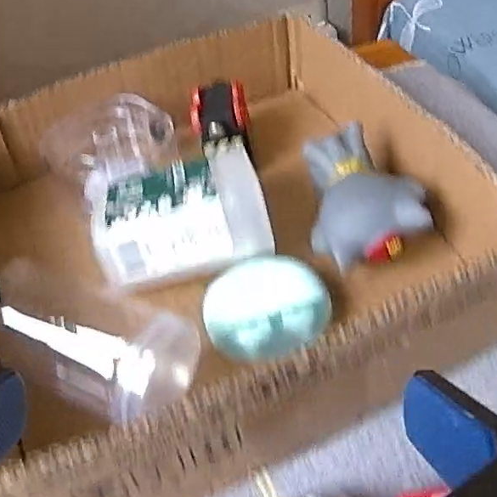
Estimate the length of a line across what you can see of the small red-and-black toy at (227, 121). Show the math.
Physical size ≈ 3.3 cm
Edges: (191, 125), (249, 119)
Size in the image = sqrt((249 - 191)^2 + (125 - 119)^2) = 58 px
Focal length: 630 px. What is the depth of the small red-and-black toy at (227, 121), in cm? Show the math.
Distance from the camera = focal length * physical size / size in the image = 630 * 3.3 / 58 = 35.8 cm
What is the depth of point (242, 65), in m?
0.427
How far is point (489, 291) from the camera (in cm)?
24.9
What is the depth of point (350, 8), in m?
1.032
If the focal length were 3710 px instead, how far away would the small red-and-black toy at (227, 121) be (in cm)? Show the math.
Distance from the camera = focal length * physical size / size in the image = 3710 * 3.3 / 58 = 211.1 cm
